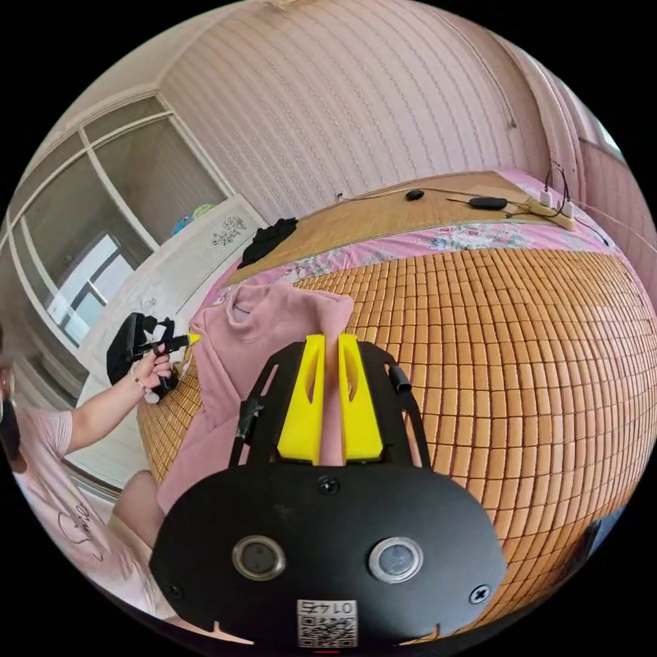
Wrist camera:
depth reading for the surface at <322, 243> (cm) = 85.3
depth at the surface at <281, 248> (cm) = 114.4
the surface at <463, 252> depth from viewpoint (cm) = 40.5
